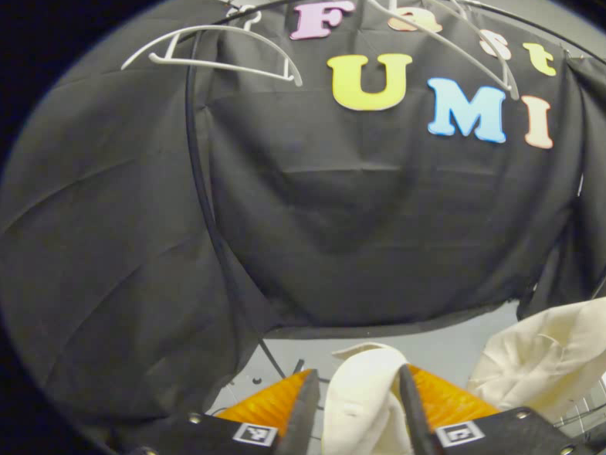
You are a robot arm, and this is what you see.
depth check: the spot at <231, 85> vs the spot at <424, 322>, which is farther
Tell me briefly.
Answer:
The spot at <424, 322> is the farther one.
